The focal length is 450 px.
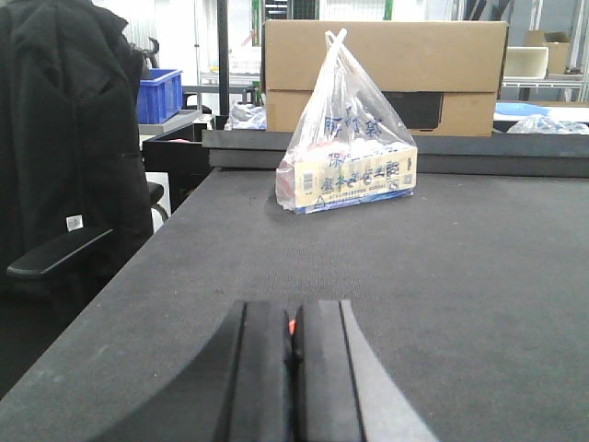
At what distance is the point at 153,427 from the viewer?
0.066m

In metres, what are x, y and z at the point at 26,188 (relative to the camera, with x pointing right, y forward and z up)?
(-0.508, 0.903, 0.025)

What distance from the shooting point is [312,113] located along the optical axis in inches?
26.64

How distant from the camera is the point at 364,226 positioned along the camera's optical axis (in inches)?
24.87

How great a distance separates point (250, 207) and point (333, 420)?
0.638 meters

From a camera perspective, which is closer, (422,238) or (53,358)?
(53,358)

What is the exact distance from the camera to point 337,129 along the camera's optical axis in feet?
2.267

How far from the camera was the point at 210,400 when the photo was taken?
7.3 cm

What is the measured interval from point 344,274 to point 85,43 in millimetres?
760

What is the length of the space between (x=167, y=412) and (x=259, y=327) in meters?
0.028

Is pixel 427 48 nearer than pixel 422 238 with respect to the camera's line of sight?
No

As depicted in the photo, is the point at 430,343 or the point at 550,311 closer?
the point at 430,343

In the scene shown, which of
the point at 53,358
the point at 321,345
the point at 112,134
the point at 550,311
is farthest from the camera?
the point at 112,134

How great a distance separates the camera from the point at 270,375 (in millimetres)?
80

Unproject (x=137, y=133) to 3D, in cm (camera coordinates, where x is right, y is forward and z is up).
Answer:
(-32.2, 100.3, 15.0)

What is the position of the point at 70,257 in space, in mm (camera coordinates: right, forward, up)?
(-356, 764, -94)

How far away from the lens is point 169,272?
19.81 inches

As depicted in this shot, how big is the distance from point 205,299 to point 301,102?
52.9 cm

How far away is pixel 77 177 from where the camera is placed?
91.8 cm

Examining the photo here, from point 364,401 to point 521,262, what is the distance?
1.718 ft

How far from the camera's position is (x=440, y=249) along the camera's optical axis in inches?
22.08

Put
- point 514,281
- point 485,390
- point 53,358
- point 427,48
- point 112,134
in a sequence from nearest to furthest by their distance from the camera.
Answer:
point 485,390 < point 53,358 < point 514,281 < point 427,48 < point 112,134
